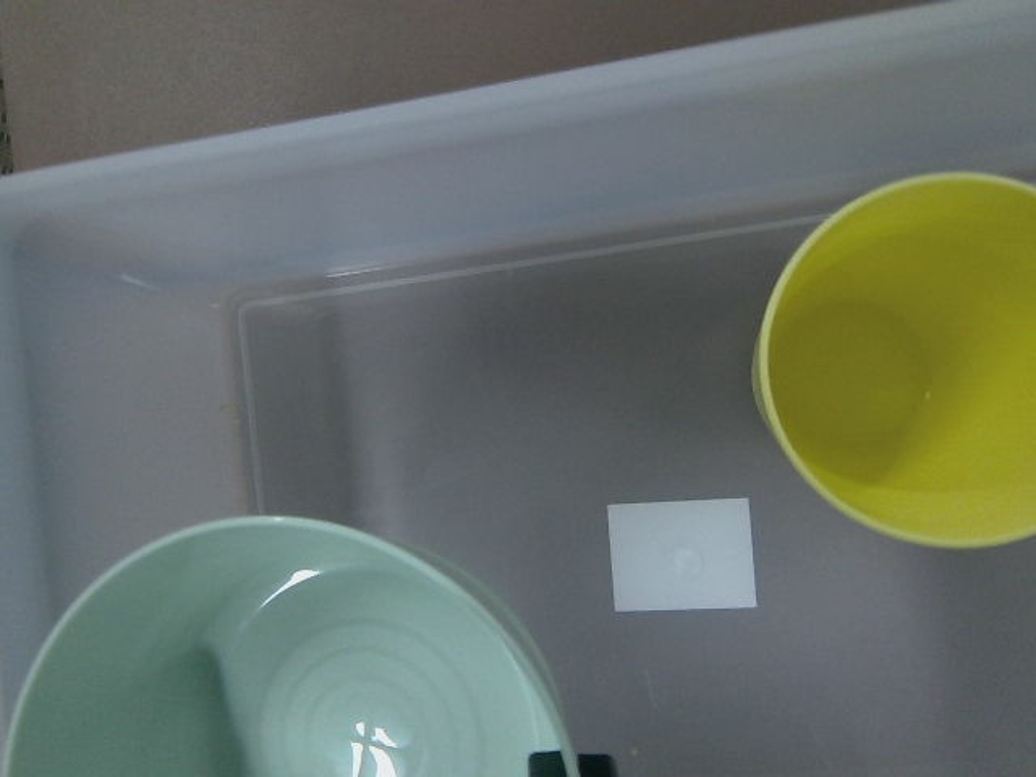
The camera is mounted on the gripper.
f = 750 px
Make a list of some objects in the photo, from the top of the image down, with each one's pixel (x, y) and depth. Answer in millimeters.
- clear plastic bin: [473, 326]; 254 mm
- yellow cup: [894, 365]; 233 mm
- white square paper: [666, 556]; 244 mm

